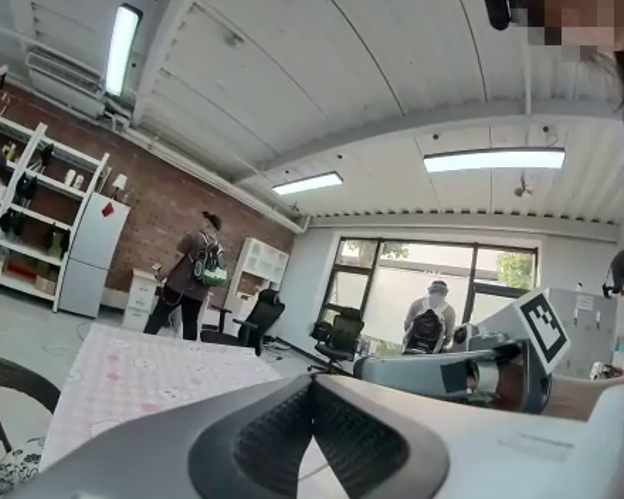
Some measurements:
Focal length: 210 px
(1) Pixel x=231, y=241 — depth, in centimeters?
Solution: 387.3 centimeters
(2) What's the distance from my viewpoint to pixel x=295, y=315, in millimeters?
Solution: 4191 millimeters
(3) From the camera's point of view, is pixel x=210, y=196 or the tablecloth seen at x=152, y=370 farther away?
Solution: Pixel x=210, y=196
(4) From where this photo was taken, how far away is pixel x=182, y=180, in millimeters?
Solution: 3134 millimeters
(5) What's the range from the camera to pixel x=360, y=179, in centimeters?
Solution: 288.7 centimeters
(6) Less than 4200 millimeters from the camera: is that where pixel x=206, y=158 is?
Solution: Yes
